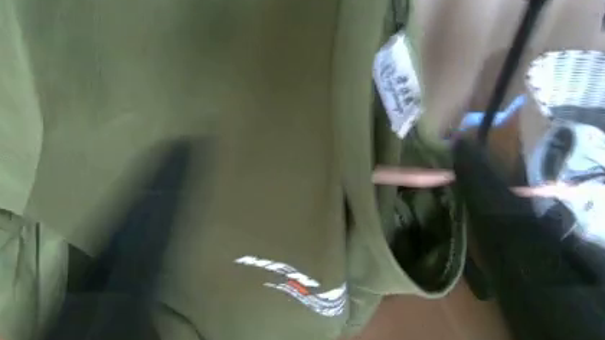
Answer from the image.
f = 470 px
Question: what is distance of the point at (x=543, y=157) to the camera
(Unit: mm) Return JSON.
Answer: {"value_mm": 745}

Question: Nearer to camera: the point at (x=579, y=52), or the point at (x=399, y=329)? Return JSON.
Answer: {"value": "point at (x=579, y=52)"}

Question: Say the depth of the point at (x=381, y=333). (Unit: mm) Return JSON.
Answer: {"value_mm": 1093}

